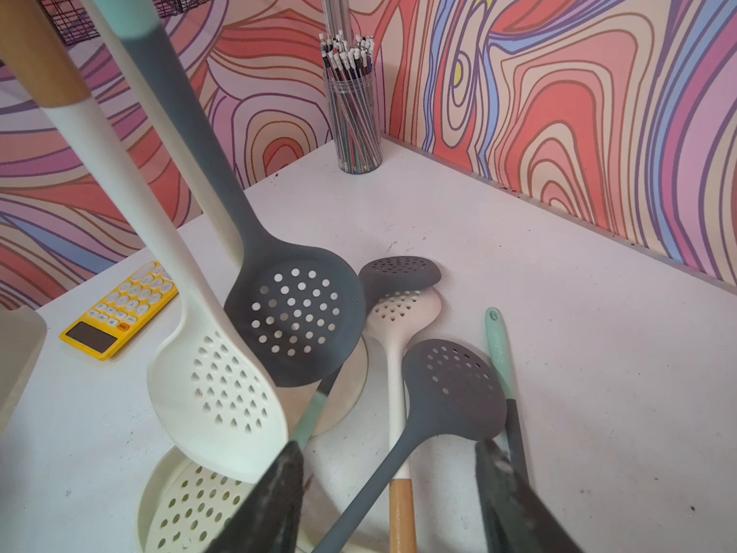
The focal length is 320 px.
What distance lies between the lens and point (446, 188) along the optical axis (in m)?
0.551

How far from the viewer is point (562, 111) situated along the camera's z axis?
43.5cm

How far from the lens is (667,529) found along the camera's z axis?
245 millimetres

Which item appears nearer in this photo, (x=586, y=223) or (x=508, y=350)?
(x=508, y=350)

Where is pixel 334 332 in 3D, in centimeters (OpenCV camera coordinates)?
(-2.7, 4.2, 26.1)

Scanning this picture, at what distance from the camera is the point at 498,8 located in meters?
0.429

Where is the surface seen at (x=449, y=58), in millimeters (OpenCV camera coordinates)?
(133, -333, 520)

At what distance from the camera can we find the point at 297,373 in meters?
0.257

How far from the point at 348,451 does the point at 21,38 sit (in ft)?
1.044

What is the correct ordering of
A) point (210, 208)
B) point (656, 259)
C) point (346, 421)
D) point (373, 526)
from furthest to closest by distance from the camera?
point (656, 259) > point (346, 421) > point (373, 526) > point (210, 208)

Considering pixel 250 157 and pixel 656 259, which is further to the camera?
pixel 250 157

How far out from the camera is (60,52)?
0.368 feet

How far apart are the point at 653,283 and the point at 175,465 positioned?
547 millimetres

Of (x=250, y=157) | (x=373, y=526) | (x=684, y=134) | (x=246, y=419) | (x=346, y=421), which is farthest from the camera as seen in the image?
(x=250, y=157)

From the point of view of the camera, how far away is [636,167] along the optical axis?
40.3cm

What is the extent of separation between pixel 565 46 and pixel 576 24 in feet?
0.077

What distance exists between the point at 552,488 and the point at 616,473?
5.9 centimetres

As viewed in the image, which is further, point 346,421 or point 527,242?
point 527,242

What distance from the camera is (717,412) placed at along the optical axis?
28.9 cm

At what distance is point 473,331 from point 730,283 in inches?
13.54

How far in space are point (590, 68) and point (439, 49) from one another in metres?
0.236

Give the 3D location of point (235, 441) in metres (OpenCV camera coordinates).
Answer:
(-0.094, 0.110, 0.239)

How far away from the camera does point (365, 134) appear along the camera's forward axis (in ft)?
1.843
